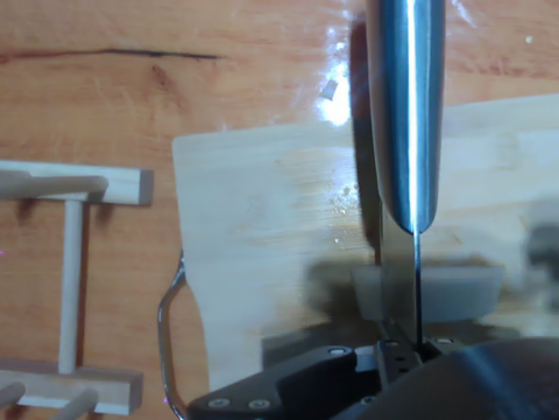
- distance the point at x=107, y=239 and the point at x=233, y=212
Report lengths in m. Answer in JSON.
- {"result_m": 0.079}
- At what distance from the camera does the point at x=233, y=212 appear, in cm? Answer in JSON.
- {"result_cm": 28.7}
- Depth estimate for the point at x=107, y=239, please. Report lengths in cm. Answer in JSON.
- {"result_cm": 31.1}
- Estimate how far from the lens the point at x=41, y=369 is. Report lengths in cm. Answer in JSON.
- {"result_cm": 30.8}
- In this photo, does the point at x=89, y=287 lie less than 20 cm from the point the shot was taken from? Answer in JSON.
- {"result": false}
